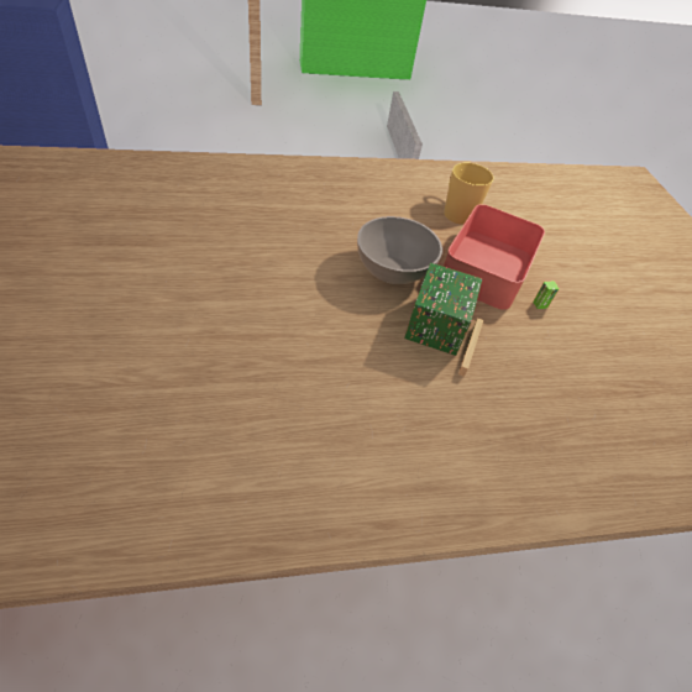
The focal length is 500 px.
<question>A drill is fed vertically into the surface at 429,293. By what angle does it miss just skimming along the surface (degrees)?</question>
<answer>90°</answer>
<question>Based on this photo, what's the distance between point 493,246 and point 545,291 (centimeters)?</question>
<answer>20.6 centimetres</answer>
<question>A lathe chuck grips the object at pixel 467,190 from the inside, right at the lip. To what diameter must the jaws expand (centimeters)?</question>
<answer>9.3 centimetres</answer>
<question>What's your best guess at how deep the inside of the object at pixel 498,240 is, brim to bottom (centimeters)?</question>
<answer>7.6 centimetres</answer>
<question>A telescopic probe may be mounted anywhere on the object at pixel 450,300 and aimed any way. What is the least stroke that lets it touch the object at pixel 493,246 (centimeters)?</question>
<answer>4.9 centimetres</answer>
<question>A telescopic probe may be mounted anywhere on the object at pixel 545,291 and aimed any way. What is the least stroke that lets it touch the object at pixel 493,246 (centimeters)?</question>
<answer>3.7 centimetres</answer>
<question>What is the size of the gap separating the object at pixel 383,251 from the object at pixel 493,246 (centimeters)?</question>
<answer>1.4 centimetres</answer>
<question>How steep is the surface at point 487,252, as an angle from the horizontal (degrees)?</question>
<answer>0°</answer>
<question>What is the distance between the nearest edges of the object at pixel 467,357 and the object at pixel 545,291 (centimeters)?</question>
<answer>15.3 centimetres</answer>
